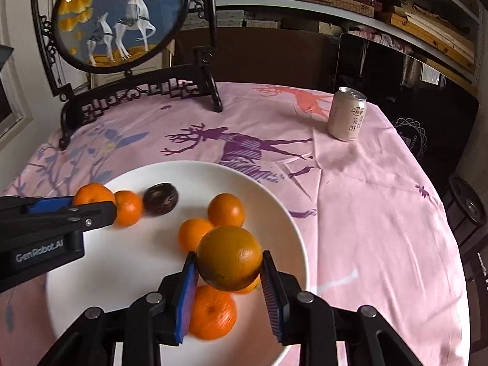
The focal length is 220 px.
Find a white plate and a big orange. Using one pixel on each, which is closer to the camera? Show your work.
White plate: at (124, 264), depth ≈ 19.6 cm
Big orange: at (229, 253), depth ≈ 10.4 cm
Compare the depths: 10.4 < 19.6
Answer: big orange
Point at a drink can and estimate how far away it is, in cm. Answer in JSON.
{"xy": [348, 106], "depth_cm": 29.3}
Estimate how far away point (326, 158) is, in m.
0.30
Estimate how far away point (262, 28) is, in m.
0.76
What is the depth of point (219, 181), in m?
0.24
